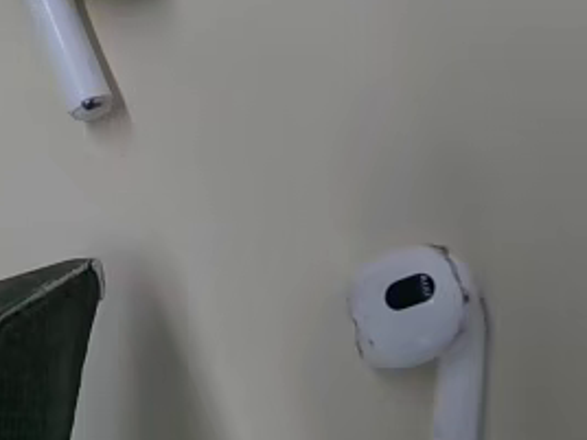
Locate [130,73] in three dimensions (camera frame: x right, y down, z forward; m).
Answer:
(-0.023, -0.020, 0.119)

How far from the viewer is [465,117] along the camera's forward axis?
0.116 metres

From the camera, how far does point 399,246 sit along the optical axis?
0.383ft

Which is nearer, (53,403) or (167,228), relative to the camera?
(53,403)

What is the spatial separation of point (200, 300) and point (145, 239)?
0.011 meters

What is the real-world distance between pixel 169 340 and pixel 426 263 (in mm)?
38

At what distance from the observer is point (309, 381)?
0.391 feet

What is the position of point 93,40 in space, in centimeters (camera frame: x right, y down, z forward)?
(-2.8, -2.5, 11.9)

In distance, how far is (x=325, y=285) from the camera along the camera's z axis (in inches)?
4.66

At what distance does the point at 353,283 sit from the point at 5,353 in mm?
52

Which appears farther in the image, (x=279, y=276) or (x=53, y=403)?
(x=279, y=276)

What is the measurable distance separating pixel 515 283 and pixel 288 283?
0.103ft

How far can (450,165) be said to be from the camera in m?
0.117

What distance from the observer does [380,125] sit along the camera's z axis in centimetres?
11.7

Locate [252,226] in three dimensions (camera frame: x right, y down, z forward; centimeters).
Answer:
(-0.6, 0.1, 11.9)

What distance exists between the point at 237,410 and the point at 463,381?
1.24 inches

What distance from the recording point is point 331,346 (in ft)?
0.390

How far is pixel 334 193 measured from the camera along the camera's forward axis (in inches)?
4.64

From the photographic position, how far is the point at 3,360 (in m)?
0.074
